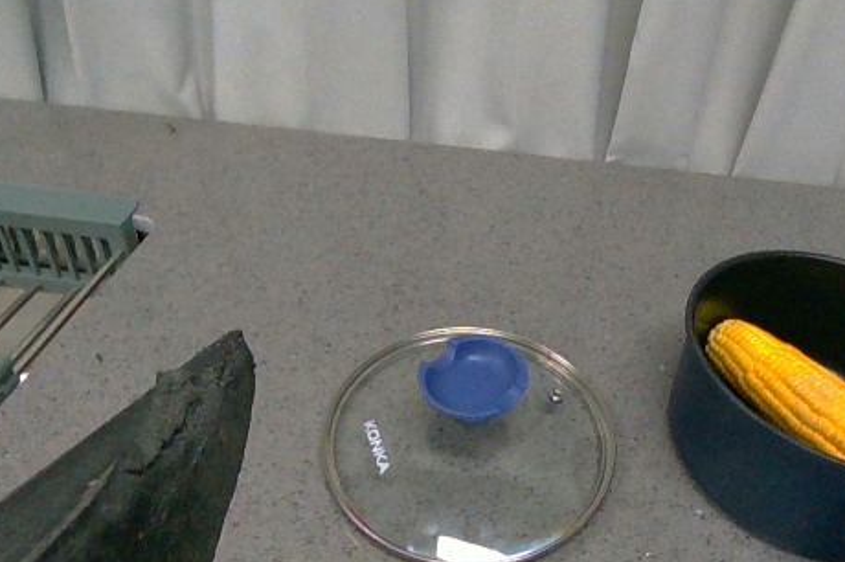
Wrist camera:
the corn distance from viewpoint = 395 millimeters.
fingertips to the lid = Left: 19 millimeters, then down: 257 millimeters, then forward: 227 millimeters.
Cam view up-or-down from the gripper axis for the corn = Down.
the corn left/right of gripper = Right.
